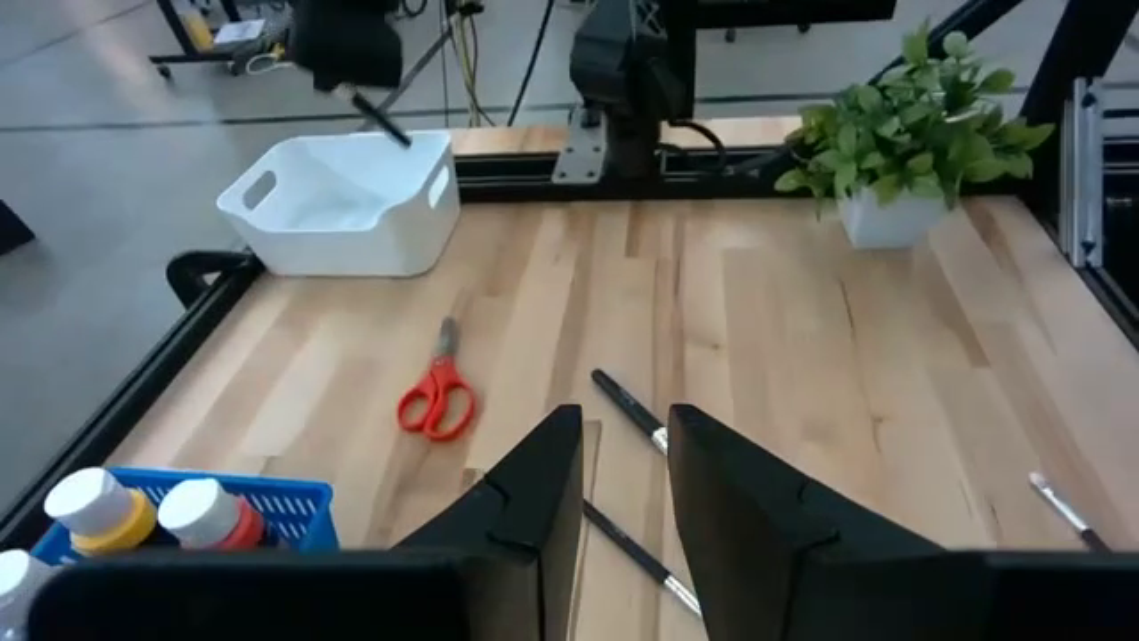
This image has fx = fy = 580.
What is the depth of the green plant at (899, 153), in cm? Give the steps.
Real span ≈ 16.2 cm
Endpoints: (839, 196), (1011, 75)
Span in the image = √((1011 - 839)² + (196 - 75)²) = 210 px
Distance from the camera = focal length · real span / span in the image = 580 · 16.2 / 210 = 44.7 cm
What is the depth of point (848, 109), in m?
0.43
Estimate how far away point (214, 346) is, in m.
0.50
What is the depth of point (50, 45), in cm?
431.7
